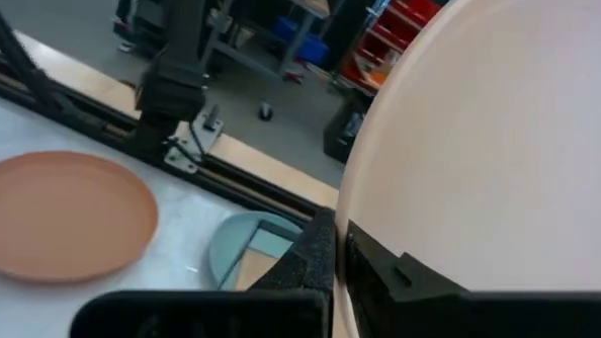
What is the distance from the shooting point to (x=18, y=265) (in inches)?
11.90

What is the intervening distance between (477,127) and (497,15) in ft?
0.125

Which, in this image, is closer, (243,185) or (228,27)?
(243,185)

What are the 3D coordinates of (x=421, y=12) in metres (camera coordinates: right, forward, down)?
(1.363, 3.669, -1.765)

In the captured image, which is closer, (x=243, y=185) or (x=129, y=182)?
(x=129, y=182)

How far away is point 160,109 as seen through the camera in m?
0.451

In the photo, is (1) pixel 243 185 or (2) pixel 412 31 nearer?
(1) pixel 243 185

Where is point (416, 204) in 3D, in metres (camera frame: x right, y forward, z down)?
(0.043, 0.121, 0.013)

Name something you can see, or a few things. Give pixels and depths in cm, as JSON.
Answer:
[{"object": "brown plate", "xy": [62, 216], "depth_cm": 35.9}]

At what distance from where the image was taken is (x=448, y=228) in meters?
0.127

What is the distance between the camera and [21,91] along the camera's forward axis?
45.4 centimetres

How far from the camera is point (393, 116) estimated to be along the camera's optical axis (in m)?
0.108

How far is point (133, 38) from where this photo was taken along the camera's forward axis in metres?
2.420

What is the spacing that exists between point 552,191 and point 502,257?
0.034 m

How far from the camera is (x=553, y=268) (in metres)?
0.135

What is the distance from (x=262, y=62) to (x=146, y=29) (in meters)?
0.906

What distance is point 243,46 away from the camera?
111.60 inches

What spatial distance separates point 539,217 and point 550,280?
0.028 metres
